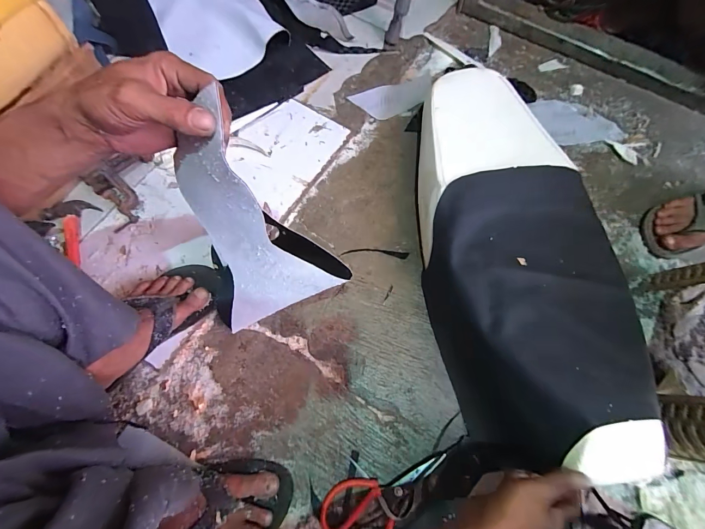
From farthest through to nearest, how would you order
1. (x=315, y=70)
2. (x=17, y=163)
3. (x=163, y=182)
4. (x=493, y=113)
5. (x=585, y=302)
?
1. (x=315, y=70)
2. (x=163, y=182)
3. (x=493, y=113)
4. (x=585, y=302)
5. (x=17, y=163)

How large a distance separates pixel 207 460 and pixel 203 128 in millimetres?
495

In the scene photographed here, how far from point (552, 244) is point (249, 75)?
72.0 cm

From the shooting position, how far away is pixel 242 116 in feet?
2.172

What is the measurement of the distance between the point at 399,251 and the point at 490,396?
28.5cm

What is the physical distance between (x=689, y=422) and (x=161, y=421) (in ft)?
2.477

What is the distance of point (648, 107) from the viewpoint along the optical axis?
71.5 cm

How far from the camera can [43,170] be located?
29.5cm

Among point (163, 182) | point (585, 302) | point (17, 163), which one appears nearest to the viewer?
point (17, 163)

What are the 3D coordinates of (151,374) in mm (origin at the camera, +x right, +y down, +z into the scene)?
(-343, 187, 544)

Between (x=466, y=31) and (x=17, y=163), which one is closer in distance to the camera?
(x=17, y=163)

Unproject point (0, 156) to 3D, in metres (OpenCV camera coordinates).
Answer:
(-0.314, -0.096, 0.285)

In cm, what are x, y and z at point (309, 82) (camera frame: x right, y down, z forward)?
(-9.9, -41.4, 72.9)

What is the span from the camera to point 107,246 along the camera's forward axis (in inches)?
23.79

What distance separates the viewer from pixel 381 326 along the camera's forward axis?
0.568m

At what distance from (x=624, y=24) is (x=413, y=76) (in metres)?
0.480

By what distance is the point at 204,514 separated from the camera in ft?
1.424

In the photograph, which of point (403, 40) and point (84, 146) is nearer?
point (84, 146)

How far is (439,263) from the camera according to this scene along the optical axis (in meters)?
0.524

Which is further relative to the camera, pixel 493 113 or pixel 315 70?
pixel 315 70

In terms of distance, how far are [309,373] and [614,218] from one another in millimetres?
655

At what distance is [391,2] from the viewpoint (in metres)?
0.810

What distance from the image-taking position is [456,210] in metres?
0.519
